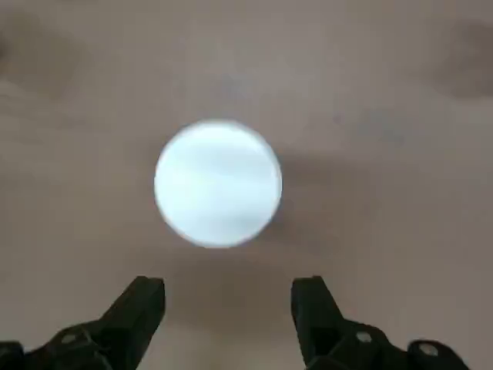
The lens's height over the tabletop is 419 mm.
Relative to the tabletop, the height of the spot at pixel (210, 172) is 23 mm.
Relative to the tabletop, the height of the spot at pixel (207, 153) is 23 mm.
